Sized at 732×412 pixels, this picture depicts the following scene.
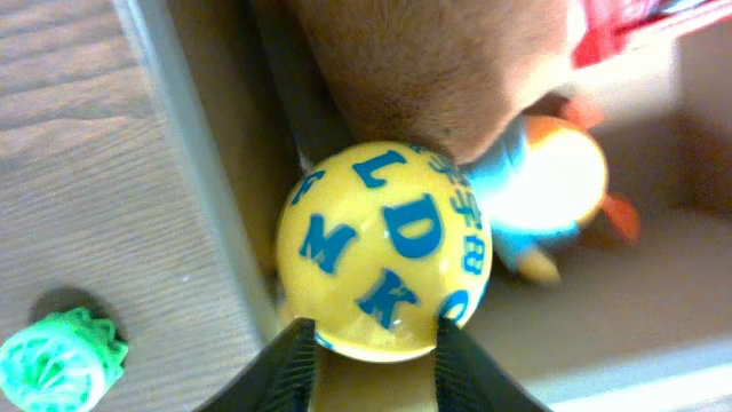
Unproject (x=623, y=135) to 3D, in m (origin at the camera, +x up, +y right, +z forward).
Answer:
(0.034, 0.123, 0.178)

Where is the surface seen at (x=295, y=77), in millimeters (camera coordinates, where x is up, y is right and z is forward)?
(60, -35, 173)

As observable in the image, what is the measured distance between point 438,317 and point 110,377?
0.626 feet

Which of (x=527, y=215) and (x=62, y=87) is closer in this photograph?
(x=527, y=215)

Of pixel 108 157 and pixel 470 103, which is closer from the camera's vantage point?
pixel 470 103

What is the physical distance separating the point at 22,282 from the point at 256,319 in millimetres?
184

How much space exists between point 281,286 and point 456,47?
0.086 meters

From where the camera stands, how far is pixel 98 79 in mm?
174

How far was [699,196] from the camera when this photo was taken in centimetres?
17.6

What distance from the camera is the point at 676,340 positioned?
10.8 centimetres

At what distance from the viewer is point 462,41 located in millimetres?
105

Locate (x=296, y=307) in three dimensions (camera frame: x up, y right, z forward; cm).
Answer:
(-2.8, -2.1, 10.5)

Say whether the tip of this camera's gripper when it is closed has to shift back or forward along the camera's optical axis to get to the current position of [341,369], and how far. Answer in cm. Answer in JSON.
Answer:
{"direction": "forward", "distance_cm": 3.6}

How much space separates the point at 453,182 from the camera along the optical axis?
0.351 ft

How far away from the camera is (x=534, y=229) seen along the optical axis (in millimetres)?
150

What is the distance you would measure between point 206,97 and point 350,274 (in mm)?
60

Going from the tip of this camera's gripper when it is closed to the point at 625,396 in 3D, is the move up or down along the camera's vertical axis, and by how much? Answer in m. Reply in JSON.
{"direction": "down", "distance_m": 0.018}

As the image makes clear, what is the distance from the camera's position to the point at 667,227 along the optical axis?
17.4 centimetres

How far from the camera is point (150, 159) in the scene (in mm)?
183

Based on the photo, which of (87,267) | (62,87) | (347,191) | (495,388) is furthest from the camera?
(87,267)

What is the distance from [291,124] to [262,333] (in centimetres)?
10.7

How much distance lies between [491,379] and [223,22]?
0.443ft

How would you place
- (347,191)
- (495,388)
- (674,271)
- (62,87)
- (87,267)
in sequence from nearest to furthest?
(495,388), (347,191), (674,271), (62,87), (87,267)

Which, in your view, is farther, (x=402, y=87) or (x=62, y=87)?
(x=62, y=87)

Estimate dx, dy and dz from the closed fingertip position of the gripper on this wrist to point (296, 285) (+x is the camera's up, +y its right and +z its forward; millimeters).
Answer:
(12, -20, 9)

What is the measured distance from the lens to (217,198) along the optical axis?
93 millimetres

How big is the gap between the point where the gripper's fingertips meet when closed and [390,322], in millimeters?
8
